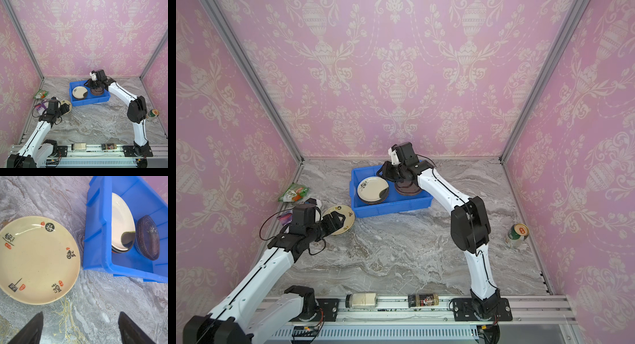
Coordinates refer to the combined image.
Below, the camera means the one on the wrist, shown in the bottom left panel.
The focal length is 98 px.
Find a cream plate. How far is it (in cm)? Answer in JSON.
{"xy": [34, 260], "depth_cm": 18.6}
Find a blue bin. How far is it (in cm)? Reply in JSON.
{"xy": [95, 236], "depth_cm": 19.6}
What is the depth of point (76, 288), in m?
0.223
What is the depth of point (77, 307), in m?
0.217
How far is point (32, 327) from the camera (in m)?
0.076
